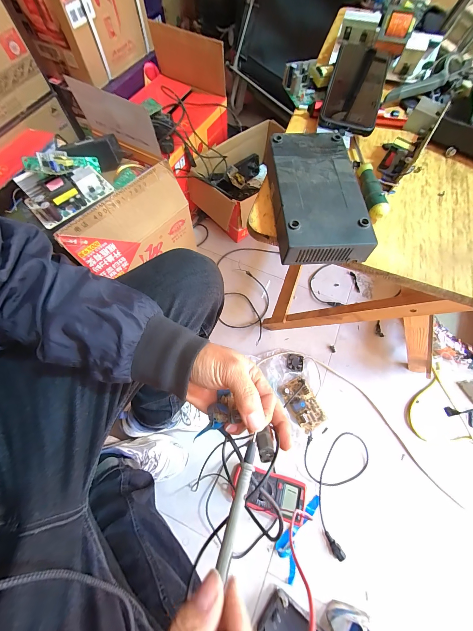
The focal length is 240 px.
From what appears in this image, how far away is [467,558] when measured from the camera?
602 millimetres

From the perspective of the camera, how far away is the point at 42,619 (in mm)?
243

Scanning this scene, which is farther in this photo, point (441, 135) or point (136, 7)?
point (136, 7)

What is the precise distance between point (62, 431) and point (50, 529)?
0.322 ft

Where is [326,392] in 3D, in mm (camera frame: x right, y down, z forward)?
(279, 240, 755)

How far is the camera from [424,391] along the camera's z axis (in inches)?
29.34

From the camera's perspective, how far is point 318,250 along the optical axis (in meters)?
0.258

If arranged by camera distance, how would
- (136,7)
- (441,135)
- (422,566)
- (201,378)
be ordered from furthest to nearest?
(136,7)
(422,566)
(441,135)
(201,378)

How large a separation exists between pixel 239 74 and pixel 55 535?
1.380 metres

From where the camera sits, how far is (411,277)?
280mm

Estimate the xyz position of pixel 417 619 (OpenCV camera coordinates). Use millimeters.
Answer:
(413, 694, 556)

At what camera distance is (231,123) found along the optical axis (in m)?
1.138

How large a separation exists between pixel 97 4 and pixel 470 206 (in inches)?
39.64

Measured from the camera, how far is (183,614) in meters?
0.159

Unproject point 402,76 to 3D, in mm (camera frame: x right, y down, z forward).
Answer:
(280, -404, 410)

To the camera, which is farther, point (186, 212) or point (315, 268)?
point (315, 268)

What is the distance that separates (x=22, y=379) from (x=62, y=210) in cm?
38.1

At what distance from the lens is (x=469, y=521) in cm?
62.8

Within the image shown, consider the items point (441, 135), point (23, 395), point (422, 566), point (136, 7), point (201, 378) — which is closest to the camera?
point (201, 378)

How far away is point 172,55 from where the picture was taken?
0.796m

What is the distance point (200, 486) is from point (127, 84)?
126.9 cm

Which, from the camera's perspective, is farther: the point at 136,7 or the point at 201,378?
the point at 136,7

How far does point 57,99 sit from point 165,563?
4.129ft
